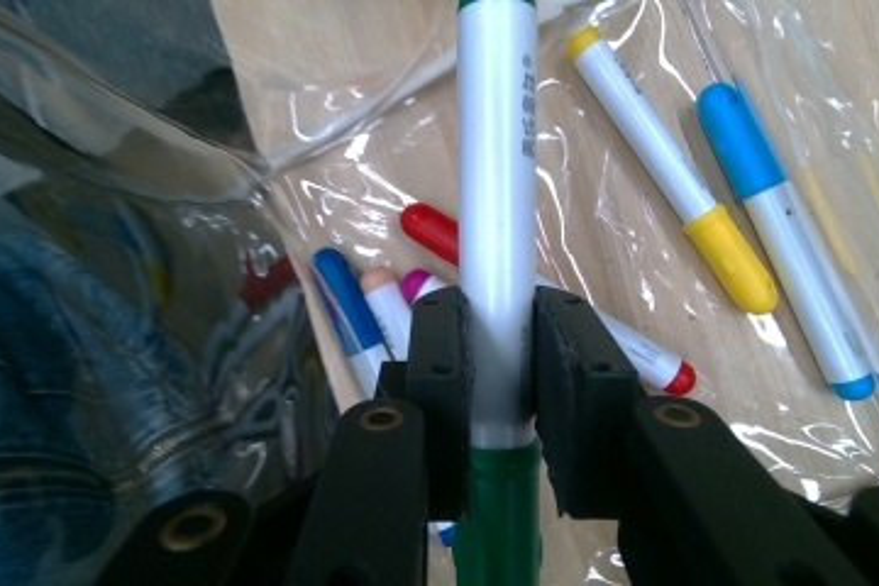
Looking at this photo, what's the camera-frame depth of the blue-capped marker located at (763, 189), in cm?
20.3
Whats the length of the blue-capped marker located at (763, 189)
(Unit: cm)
13.4
